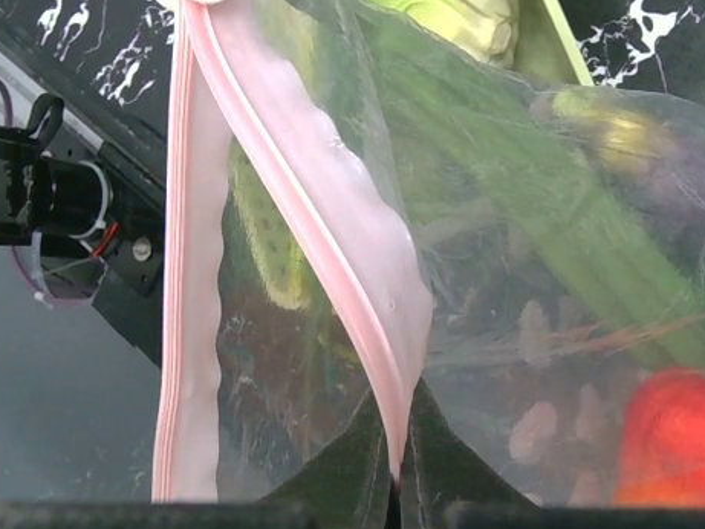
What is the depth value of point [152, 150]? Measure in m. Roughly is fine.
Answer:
0.57 m
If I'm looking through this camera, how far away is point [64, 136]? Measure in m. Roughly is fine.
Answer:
0.61 m
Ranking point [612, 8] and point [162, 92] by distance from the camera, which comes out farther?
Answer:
Point [162, 92]
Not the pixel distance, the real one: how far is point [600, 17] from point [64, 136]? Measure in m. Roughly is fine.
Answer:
0.46 m
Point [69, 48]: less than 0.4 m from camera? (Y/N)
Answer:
N
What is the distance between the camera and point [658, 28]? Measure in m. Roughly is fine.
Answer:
0.36 m
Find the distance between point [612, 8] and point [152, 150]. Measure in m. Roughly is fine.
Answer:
0.37 m
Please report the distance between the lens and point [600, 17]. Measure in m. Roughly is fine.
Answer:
0.38 m
